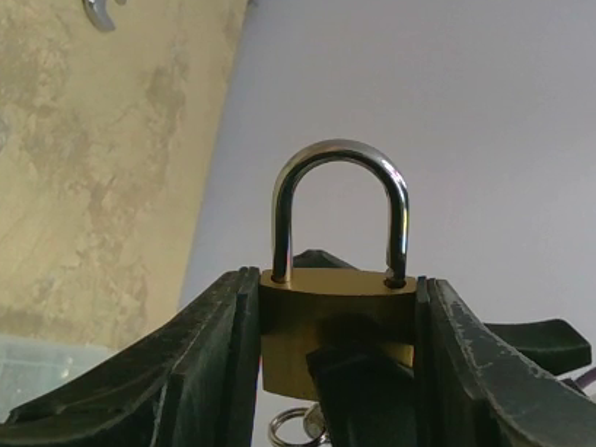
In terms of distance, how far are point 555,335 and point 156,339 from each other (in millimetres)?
178

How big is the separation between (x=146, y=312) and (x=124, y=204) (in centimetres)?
12.5

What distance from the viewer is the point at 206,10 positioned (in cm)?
68.5

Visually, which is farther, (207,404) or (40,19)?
(40,19)

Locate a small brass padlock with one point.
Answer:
[334,334]

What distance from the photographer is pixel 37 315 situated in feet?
1.554

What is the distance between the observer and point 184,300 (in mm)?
740

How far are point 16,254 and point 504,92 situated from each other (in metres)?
0.586

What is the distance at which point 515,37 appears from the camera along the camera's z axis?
78.9 centimetres

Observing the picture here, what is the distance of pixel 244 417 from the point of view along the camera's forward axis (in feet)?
0.404

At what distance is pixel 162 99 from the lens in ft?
2.009

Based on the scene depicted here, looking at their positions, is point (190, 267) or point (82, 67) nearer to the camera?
point (82, 67)

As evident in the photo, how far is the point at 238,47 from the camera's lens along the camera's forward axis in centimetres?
85.6

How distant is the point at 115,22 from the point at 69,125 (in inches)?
3.90

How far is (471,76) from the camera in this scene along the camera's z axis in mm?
783

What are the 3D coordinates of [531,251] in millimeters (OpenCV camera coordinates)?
(272, 33, 705)

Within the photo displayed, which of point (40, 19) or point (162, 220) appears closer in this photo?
point (40, 19)

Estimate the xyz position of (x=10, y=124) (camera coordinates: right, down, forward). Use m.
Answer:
(-0.180, -0.064, 0.416)
